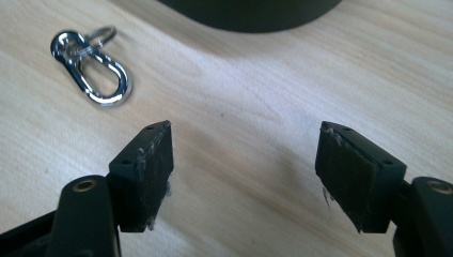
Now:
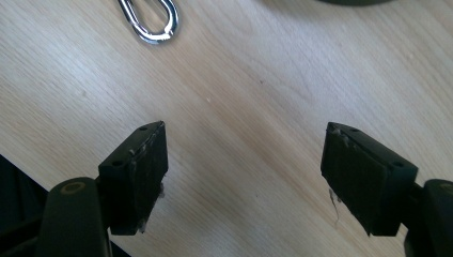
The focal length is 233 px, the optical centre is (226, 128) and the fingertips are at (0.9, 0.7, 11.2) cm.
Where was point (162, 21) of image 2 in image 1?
[115, 85]
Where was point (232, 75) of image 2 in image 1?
[191, 116]
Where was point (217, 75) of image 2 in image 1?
[176, 120]
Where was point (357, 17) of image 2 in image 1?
[295, 37]
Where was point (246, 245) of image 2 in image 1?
out of view
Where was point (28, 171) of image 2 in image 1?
out of view
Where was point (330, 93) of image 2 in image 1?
[295, 108]
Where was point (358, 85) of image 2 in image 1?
[320, 93]
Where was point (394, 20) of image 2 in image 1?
[330, 31]
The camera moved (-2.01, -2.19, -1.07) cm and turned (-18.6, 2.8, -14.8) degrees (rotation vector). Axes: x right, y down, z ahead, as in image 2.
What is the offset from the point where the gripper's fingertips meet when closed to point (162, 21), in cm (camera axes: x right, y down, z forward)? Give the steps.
Match in image 1: (115, 85)
Lens distortion: small
Corrected for the turn = (115, 85) rotated by (18.6, -2.8, 14.8) degrees = (111, -39)
Parallax in y = -39 - 21 = -60 px
Pixels from centre = -39 - 128 = -167 px
Depth = (focal length * move down - pixels from centre * move ahead) / parallax = (233 * (-2.19) - (-167) * (-1.07)) / (-60) = (-510.27 - 178.69) / (-60) = -688.96 / (-60) = 11.5 cm
Right of the camera = (x - centre x) * depth / focal length = (162 - 226) * 11.5 / 233 = -3.2 cm
Down from the camera = (y - centre y) * depth / focal length = (21 - 128) * 11.5 / 233 = -5.3 cm
Offset = (right, down, depth) - fingertips = (-3.2, -5.3, 11.5) - (0.9, 0.7, 11.2) = (-4.1, -6.0, 0.3) cm
Between the fingers? no
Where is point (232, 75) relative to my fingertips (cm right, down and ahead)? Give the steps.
Match in image 1: (191, 116)
Lens distortion: small
Corrected for the turn = (191, 116) rotated by (18.6, -2.8, 14.8) degrees = (191, 25)
Parallax in y = 25 - 75 = -50 px
Pixels from centre = 25 - 128 = -103 px
Depth = (focal length * move down - pixels from centre * move ahead) / parallax = (233 * (-2.19) - (-103) * (-1.07)) / (-50) = (-510.27 - 110.21) / (-50) = -620.48 / (-50) = 12.4 cm
Right of the camera = (x - centre x) * depth / focal length = (232 - 226) * 12.4 / 233 = 0.3 cm
Down from the camera = (y - centre y) * depth / focal length = (75 - 128) * 12.4 / 233 = -2.8 cm
Offset = (right, down, depth) - fingertips = (0.3, -2.8, 12.4) - (0.9, 0.7, 11.2) = (-0.6, -3.5, 1.2) cm
Between the fingers? no
